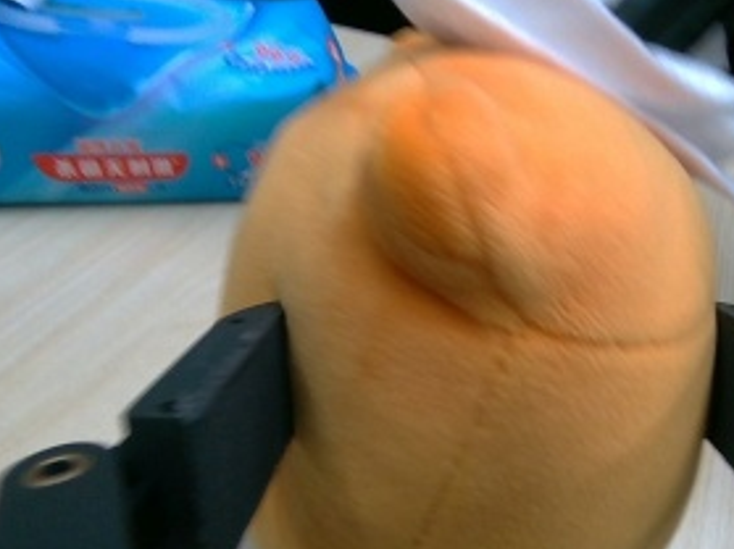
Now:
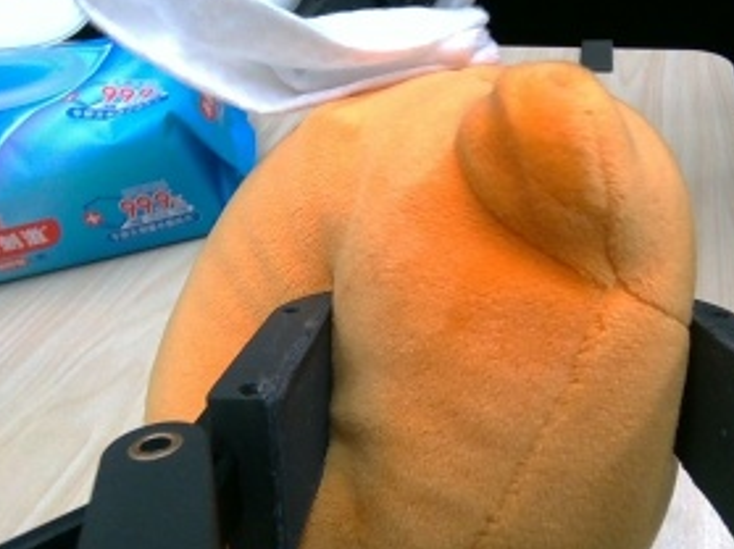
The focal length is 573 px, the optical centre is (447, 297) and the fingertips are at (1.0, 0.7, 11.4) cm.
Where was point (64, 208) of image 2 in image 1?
[197, 146]
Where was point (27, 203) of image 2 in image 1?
[167, 134]
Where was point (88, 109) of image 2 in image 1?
[242, 61]
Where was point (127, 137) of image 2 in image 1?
[276, 96]
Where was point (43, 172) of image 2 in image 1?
[193, 110]
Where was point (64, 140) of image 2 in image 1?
[221, 86]
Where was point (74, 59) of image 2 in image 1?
[223, 13]
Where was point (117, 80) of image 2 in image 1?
[268, 40]
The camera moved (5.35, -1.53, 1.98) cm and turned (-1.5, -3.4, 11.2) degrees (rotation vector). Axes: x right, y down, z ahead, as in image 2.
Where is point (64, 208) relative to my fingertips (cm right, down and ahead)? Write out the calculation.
In image 1: (197, 146)
Lens distortion: small
With the camera's turn undone = (197, 146) rotated by (1.5, 3.4, -11.2) degrees = (210, 181)
Shift in x = 210 - 64 = 146 px
Pixels from centre = 210 - 447 = -237 px
Depth = (focal length * move right - pixels from centre * move ahead) / shift = (573 * 5.35 - (-237) * 1.98) / 146 = (3065.55 - (-469.26)) / 146 = 3534.81 / 146 = 24.2 cm
Right of the camera = (x - centre x) * depth / focal length = (64 - 447) * 24.2 / 573 = -16.2 cm
Down from the camera = (y - centre y) * depth / focal length = (208 - 297) * 24.2 / 573 = -3.8 cm
Offset = (right, down, depth) - fingertips = (-16.2, -3.8, 24.2) - (1.0, 0.7, 11.4) = (-17.2, -4.5, 12.8) cm
Between the fingers? no
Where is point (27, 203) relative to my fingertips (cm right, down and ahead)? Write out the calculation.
In image 1: (167, 134)
Lens distortion: small
With the camera's turn undone = (167, 134) rotated by (1.5, 3.4, -11.2) degrees = (179, 176)
Shift in x = 179 - 27 = 152 px
Pixels from centre = 179 - 447 = -268 px
Depth = (focal length * move right - pixels from centre * move ahead) / shift = (573 * 5.35 - (-268) * 1.98) / 152 = (3065.55 - (-530.64)) / 152 = 3596.19 / 152 = 23.7 cm
Right of the camera ~ -17.6 cm
Down from the camera ~ -3.9 cm
Offset = (right, down, depth) - fingertips = (-17.6, -3.9, 23.7) - (1.0, 0.7, 11.4) = (-18.6, -4.6, 12.3) cm
Between the fingers? no
